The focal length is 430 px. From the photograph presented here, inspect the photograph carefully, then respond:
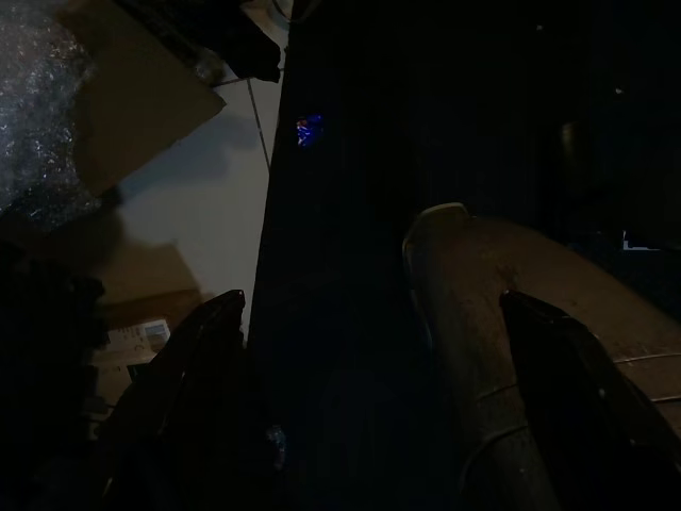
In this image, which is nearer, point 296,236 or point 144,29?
point 144,29

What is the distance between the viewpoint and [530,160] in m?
0.600

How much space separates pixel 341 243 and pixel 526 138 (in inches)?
11.82

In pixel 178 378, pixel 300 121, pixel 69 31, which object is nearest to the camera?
pixel 178 378

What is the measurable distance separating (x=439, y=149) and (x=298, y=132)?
0.660ft

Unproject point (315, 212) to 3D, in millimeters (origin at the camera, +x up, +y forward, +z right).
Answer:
(62, 610, -37)

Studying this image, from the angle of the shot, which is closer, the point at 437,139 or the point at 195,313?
the point at 195,313

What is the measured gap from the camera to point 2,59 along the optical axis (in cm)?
24.3

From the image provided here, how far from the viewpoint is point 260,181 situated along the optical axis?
1.924ft

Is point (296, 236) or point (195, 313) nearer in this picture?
point (195, 313)

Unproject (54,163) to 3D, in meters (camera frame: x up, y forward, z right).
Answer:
(0.073, 0.332, -0.227)

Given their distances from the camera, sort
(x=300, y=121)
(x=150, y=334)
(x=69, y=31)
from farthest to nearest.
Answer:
(x=300, y=121) > (x=150, y=334) > (x=69, y=31)

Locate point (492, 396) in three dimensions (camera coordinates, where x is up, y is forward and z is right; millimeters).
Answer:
(-38, 114, 41)

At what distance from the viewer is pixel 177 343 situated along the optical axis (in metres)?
0.083

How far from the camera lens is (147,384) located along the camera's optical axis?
73mm

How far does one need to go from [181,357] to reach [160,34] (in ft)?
1.335

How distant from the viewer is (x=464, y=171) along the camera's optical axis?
0.606 metres

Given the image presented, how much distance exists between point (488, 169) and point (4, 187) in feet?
1.800

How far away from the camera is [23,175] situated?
0.306 metres

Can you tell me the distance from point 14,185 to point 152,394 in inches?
12.44

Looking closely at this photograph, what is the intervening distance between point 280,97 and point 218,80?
85 millimetres

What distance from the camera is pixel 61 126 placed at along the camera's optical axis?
0.318m

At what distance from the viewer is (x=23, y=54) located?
259 millimetres
